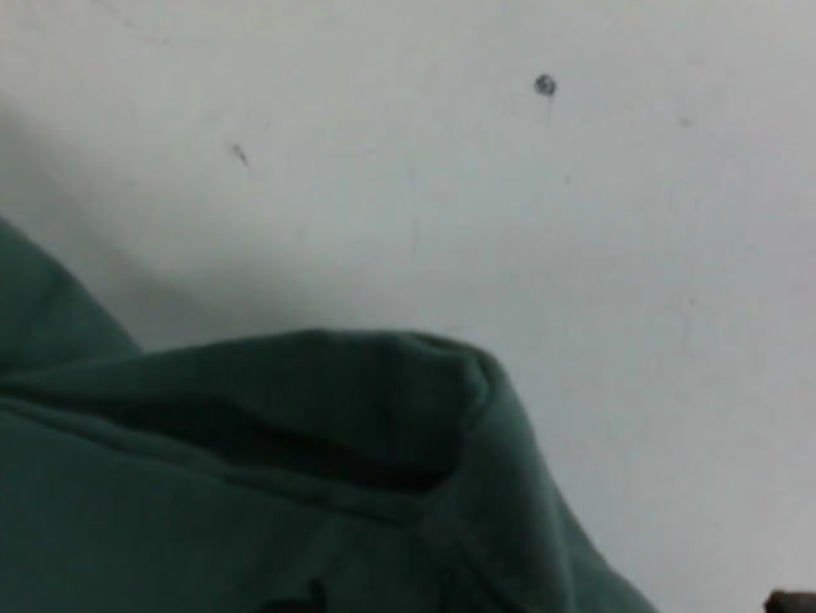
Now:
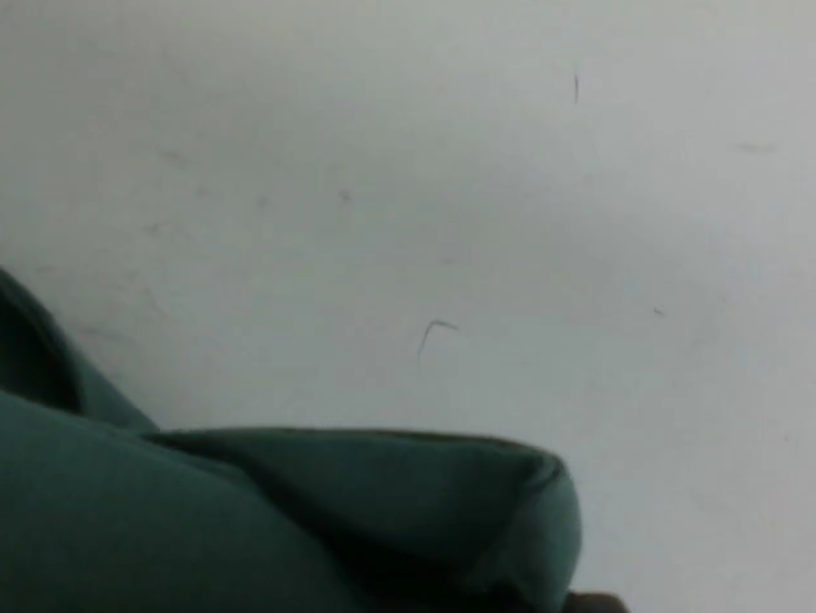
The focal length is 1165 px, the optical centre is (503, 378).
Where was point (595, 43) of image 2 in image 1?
out of view
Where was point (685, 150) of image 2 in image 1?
out of view
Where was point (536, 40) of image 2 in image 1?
out of view
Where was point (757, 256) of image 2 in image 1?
out of view
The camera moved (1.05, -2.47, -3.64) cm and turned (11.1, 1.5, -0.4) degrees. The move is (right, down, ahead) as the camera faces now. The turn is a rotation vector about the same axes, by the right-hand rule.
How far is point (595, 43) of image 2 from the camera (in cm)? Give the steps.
In image 1: out of view, so can't triangulate
Estimated depth ≈ 25.0 cm
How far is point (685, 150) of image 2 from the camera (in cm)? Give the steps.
In image 1: out of view, so can't triangulate
Estimated depth ≈ 23.9 cm
